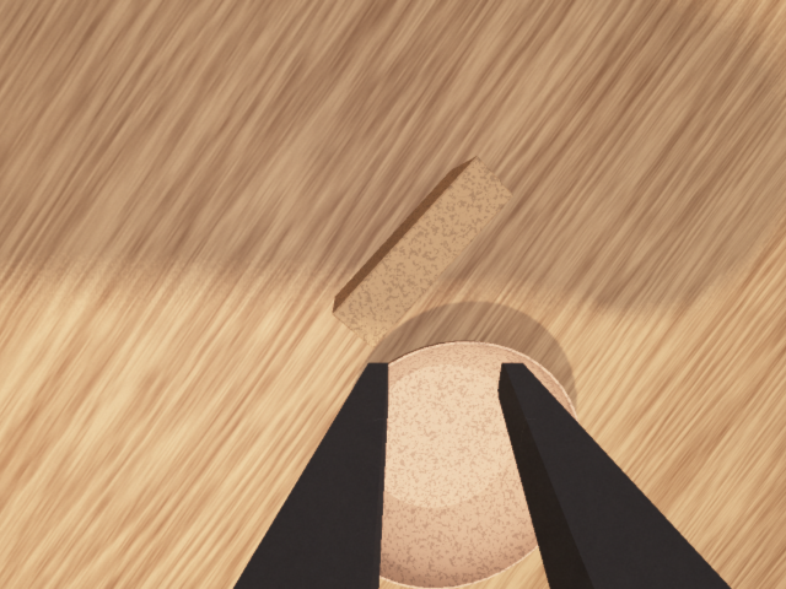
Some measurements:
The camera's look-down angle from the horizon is 78°.
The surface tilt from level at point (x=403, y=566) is 66°.
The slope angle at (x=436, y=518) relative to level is 44°.
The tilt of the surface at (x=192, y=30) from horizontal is 0°.
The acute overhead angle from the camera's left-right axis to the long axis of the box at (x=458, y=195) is 47°.
